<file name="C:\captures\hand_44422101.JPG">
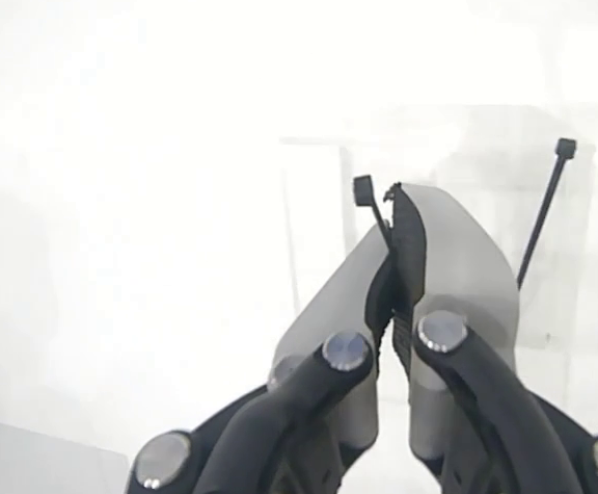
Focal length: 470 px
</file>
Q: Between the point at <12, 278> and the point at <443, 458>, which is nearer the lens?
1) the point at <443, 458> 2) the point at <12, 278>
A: 1
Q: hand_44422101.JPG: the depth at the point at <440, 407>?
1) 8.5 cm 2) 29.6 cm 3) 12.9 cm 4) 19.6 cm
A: 1
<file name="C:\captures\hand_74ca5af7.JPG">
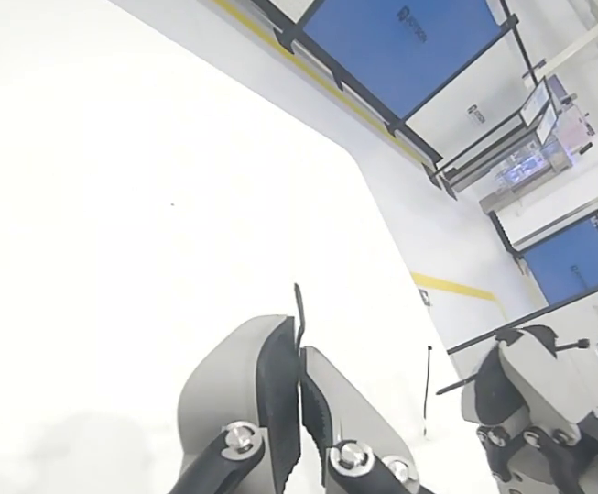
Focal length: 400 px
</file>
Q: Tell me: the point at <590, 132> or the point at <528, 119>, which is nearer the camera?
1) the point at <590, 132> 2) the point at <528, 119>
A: 2
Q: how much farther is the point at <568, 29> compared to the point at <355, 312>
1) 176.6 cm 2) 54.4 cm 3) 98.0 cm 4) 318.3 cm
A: 4
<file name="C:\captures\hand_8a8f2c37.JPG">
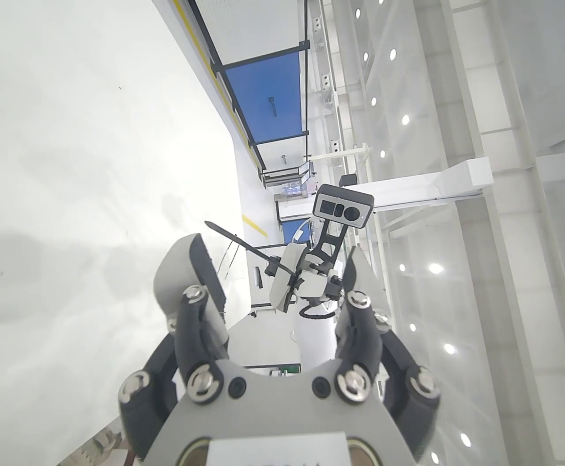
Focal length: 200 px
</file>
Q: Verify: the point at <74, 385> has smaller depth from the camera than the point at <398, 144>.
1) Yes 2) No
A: 1
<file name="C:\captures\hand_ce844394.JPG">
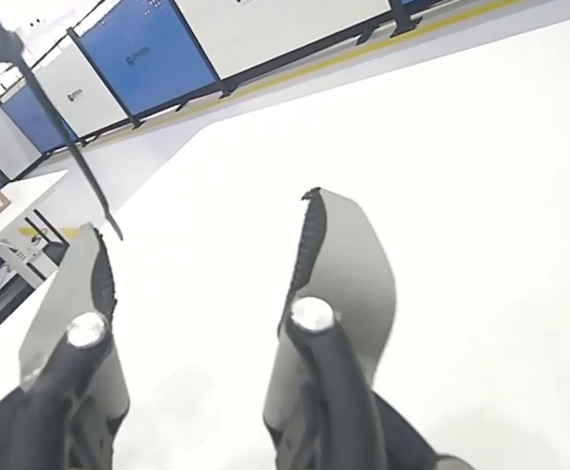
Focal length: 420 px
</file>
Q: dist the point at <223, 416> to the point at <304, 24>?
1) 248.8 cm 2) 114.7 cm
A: 1
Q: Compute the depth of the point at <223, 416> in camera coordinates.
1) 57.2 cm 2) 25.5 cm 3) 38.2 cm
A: 2
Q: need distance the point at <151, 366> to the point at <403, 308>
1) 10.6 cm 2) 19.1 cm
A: 2
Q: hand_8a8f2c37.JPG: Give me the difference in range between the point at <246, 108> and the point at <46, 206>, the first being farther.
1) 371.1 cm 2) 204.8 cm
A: 2
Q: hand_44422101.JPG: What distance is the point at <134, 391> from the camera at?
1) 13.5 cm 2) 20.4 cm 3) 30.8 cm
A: 3
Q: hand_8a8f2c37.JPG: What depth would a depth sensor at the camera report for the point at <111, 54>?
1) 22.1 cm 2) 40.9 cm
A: 1
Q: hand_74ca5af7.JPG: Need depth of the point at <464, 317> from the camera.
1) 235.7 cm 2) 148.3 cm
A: 1
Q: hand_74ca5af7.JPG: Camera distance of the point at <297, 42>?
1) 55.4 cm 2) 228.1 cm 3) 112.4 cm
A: 2
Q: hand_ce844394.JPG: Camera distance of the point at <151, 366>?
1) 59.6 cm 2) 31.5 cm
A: 2
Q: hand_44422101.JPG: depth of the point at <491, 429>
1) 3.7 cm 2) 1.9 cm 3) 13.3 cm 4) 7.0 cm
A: 4
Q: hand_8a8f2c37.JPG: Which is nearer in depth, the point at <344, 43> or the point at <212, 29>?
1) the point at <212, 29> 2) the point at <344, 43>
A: 1
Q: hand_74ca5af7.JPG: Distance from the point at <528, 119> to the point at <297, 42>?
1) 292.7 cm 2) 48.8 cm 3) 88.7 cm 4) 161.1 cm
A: 4
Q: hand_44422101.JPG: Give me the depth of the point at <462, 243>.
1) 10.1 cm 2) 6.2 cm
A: 1
